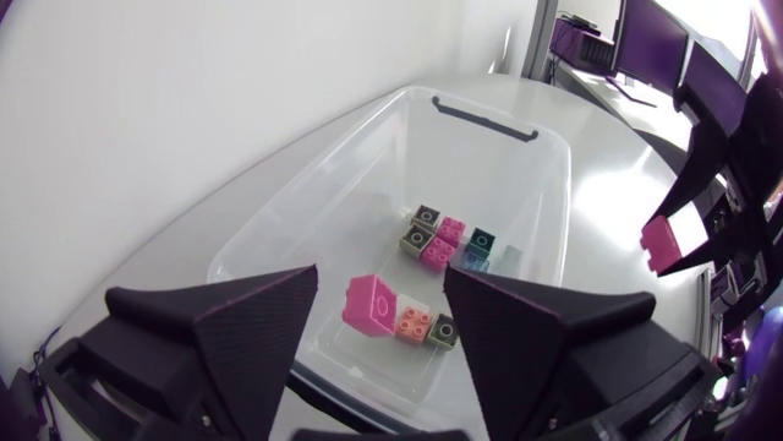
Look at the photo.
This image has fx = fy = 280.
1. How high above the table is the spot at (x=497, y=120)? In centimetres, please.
16.6
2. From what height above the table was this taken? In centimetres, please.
30.9
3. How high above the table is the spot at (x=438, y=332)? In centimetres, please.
2.4
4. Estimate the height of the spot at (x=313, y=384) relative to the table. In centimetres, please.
16.5
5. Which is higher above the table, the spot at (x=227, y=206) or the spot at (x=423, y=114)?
spot at (x=423, y=114)
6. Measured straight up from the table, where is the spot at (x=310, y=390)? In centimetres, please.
16.3
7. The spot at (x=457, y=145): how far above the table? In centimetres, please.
12.3
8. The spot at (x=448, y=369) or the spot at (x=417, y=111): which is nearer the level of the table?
spot at (x=448, y=369)
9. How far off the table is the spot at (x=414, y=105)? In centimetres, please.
16.2
